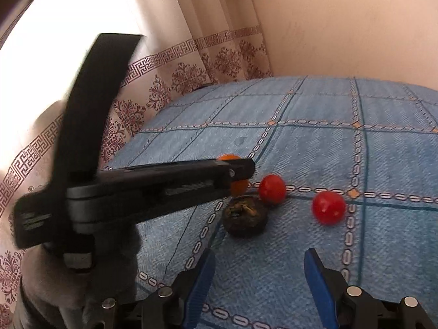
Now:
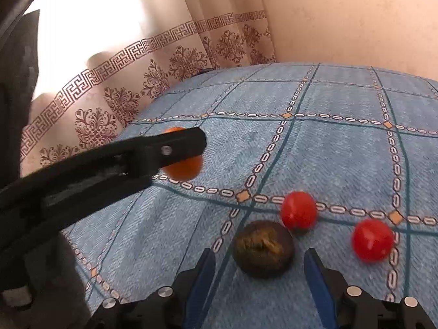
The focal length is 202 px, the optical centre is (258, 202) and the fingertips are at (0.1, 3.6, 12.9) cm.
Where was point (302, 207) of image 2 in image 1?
[274, 185]
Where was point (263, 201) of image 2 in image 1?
[248, 186]
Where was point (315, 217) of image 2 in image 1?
[285, 194]
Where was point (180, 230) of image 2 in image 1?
[183, 211]
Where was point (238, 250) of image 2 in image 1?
[226, 217]
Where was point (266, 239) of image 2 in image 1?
[245, 205]
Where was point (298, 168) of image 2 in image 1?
[276, 162]
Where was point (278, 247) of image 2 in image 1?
[254, 211]
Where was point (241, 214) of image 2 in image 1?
[231, 196]
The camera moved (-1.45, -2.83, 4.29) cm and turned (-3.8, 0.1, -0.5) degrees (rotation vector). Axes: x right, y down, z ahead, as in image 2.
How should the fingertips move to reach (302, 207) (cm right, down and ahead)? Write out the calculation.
In image 1: (274, 185)
Lens distortion: small
With the camera's turn undone = (274, 185) rotated by (3.8, -0.1, 0.5) degrees = (274, 172)
Disparity in y = 172 − 207 = -35 px
Pixels from centre = 172 − 202 = -30 px
Depth = (focal length × move down − pixels from centre × move ahead) ÷ disparity = (202 × (-2.83) − (-30) × 4.29) ÷ (-35) = (-571.66 − (-128.7)) ÷ (-35) = -442.96 ÷ (-35) = 12.7 cm
Right of the camera = (x − centre x) × depth ÷ focal length = (302 − 258) × 12.7 ÷ 202 = 2.8 cm
Down from the camera = (y − centre y) × depth ÷ focal length = (207 − 202) × 12.7 ÷ 202 = 0.3 cm
From the fingertips = (right, down, depth) − fingertips = (2.8, 0.3, 12.7) − (0.1, 3.6, 12.9) = (2.7, -3.3, -0.2) cm
Is that point where the fingertips would close? no
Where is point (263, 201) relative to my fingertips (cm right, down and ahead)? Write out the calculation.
In image 1: (248, 186)
Lens distortion: small
With the camera's turn undone = (248, 186) rotated by (3.8, -0.1, 0.5) degrees = (248, 172)
Disparity in y = 172 − 201 = -29 px
Pixels from centre = 172 − 202 = -30 px
Depth = (focal length × move down − pixels from centre × move ahead) ÷ disparity = (202 × (-2.83) − (-30) × 4.29) ÷ (-29) = (-571.66 − (-128.7)) ÷ (-29) = -442.96 ÷ (-29) = 15.3 cm
Right of the camera = (x − centre x) × depth ÷ focal length = (263 − 258) × 15.3 ÷ 202 = 0.4 cm
Down from the camera = (y − centre y) × depth ÷ focal length = (201 − 202) × 15.3 ÷ 202 = -0.1 cm
From the fingertips = (right, down, depth) − fingertips = (0.4, -0.1, 15.3) − (0.1, 3.6, 12.9) = (0.3, -3.7, 2.4) cm
Is that point where the fingertips would close? no
